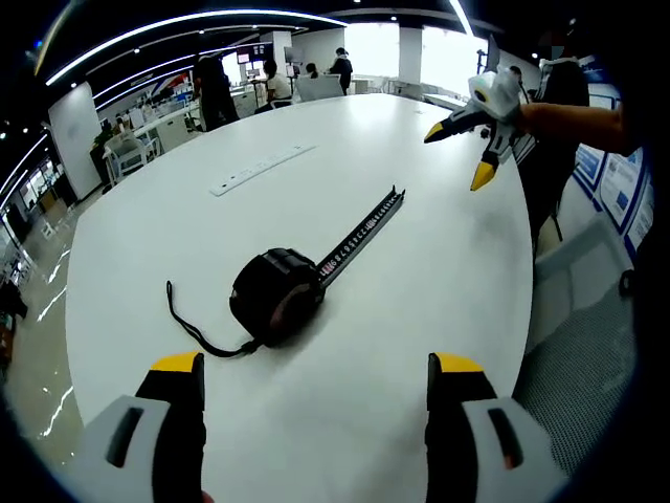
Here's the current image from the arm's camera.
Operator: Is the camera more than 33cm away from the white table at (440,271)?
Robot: No.
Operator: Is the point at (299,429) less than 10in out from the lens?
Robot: Yes.
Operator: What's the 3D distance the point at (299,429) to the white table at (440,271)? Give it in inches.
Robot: 9.7in.
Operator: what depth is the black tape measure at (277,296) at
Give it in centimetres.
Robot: 16.3cm.
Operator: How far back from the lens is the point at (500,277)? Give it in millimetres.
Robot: 252mm.
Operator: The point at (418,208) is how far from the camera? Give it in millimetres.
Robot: 357mm.
